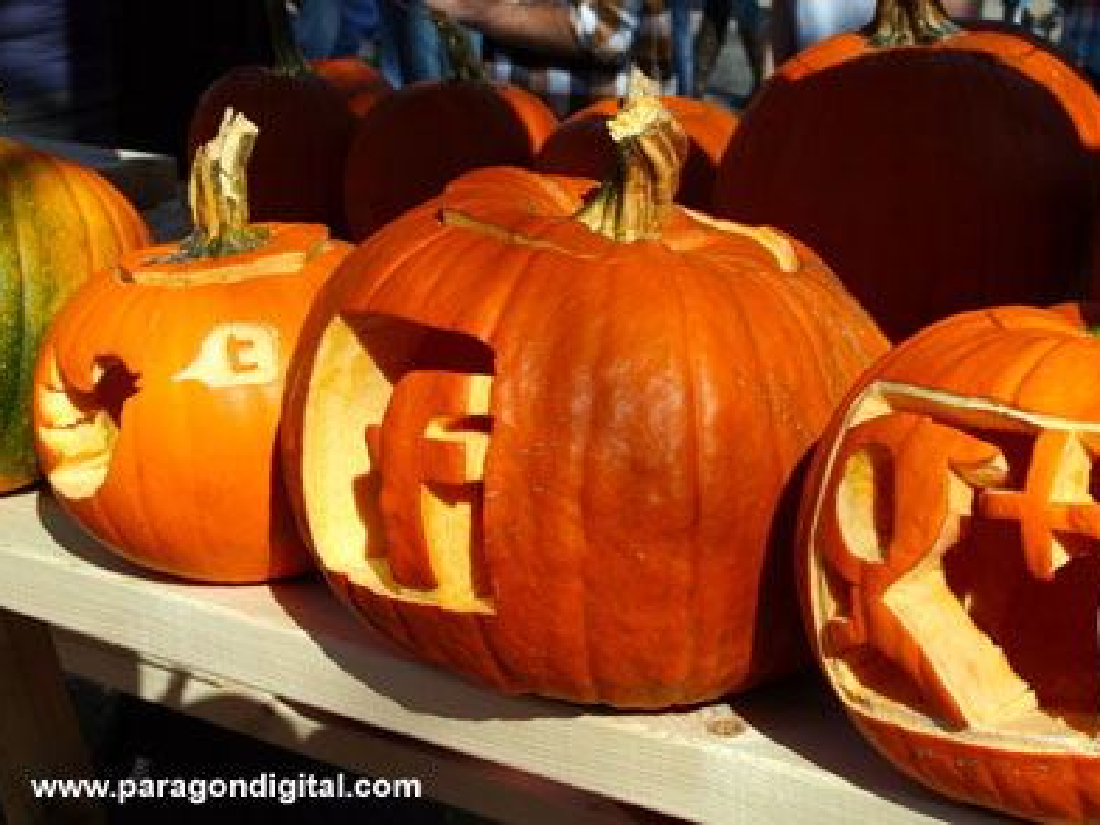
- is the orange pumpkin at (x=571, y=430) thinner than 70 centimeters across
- Yes
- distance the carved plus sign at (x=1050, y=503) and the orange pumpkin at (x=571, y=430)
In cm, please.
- 27.5 centimeters
